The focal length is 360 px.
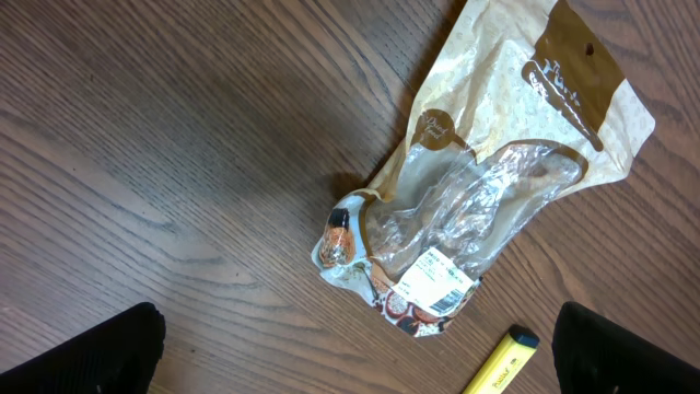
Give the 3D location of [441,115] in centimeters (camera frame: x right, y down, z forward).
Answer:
(5.0, -4.6, 19.8)

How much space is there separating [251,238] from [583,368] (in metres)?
0.20

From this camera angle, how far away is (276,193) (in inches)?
8.87

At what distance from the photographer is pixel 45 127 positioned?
198 mm

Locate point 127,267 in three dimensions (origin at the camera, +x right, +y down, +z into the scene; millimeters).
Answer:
(-149, 46, 234)

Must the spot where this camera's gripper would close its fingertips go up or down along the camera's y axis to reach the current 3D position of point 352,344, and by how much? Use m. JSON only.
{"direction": "down", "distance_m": 0.081}

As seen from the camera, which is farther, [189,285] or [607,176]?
[189,285]

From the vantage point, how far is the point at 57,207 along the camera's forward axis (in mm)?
215

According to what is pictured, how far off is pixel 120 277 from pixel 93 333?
190 millimetres

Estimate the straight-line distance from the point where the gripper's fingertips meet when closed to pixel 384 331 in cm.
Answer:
19.6

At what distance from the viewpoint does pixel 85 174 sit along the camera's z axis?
0.21m

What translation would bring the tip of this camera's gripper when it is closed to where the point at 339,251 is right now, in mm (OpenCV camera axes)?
(-6, -2, 119)

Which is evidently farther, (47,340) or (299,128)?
(47,340)

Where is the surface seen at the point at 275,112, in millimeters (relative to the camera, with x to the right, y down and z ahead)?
(-44, -50, 207)

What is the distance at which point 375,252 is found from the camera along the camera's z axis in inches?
8.42

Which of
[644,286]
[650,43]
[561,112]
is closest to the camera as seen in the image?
[561,112]

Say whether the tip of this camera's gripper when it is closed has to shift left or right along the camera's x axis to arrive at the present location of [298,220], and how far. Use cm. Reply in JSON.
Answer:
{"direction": "left", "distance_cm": 3.4}

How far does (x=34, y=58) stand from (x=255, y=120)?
0.382 feet

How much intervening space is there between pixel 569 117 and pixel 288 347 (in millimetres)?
244

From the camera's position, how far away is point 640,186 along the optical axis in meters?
0.25

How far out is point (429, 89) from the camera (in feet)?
0.64

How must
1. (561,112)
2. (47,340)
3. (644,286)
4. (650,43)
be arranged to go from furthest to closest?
1. (644,286)
2. (47,340)
3. (650,43)
4. (561,112)

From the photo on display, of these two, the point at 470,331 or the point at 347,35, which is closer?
the point at 347,35

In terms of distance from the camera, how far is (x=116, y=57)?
18.9 centimetres

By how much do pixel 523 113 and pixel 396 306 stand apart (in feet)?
0.47

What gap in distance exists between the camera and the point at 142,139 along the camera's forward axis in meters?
0.20

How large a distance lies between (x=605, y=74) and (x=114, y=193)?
1.003 ft
